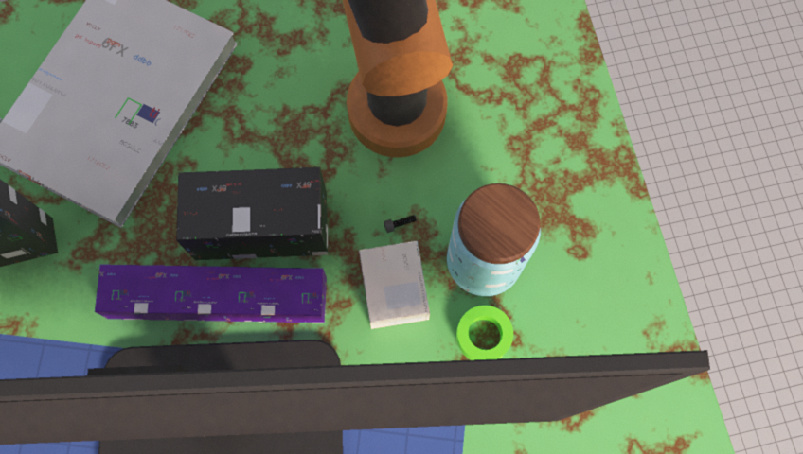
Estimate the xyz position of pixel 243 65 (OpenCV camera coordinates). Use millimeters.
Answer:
(-163, -167, 889)

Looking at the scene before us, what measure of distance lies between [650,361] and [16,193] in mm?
611

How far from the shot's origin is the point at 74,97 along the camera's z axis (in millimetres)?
854

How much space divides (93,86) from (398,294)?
0.372m

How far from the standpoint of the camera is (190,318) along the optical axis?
2.631 feet

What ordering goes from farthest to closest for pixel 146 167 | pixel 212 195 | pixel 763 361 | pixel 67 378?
pixel 763 361
pixel 146 167
pixel 212 195
pixel 67 378

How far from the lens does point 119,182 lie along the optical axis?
82.9 centimetres

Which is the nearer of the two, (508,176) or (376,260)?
(376,260)

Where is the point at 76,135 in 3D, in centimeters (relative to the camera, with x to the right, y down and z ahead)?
(-31.9, -9.0, 84.2)

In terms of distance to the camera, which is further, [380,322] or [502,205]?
[380,322]

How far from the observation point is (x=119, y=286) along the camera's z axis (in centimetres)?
78.5

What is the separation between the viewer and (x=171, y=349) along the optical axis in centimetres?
79.8

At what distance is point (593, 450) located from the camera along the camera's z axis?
78.3 centimetres

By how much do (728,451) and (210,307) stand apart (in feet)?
1.607

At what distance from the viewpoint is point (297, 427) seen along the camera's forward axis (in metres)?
0.618

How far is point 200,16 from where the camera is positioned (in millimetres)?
905

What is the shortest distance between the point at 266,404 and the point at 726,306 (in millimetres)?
1558

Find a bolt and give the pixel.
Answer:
(399,222)
